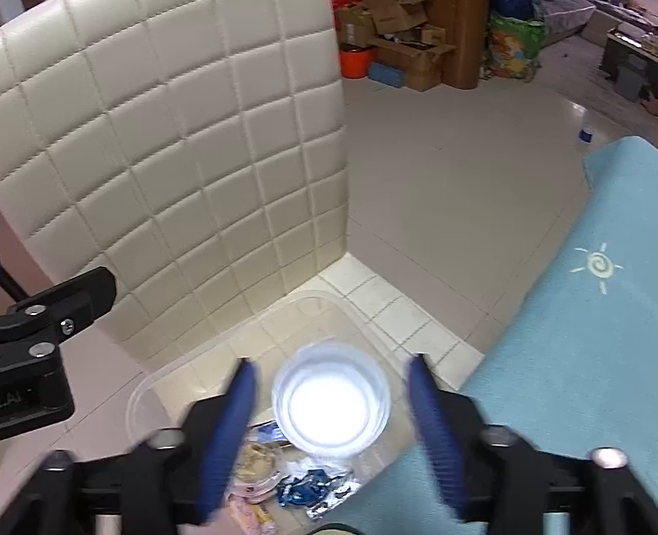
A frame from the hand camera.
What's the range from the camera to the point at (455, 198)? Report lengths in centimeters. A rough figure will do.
~139 cm
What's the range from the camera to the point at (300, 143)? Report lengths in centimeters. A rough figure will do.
~43 cm
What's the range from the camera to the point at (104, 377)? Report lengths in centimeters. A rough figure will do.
~101 cm
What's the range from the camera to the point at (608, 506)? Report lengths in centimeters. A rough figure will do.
~5 cm
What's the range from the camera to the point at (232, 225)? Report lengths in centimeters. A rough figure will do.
~45 cm
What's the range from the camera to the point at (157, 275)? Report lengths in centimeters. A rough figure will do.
~41 cm
